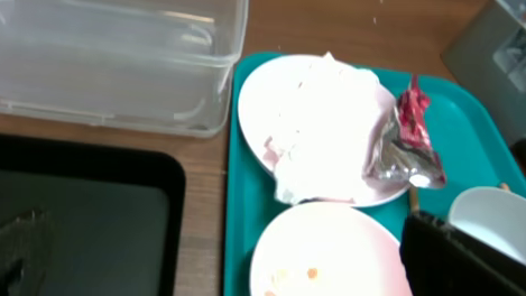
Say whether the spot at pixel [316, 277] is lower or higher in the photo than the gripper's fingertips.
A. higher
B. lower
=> B
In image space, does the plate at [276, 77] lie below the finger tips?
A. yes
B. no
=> B
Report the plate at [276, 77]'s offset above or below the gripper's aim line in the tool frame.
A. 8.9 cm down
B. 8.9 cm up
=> A
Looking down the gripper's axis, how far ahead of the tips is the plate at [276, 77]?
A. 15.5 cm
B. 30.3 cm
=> B
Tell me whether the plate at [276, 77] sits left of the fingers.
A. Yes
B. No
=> B
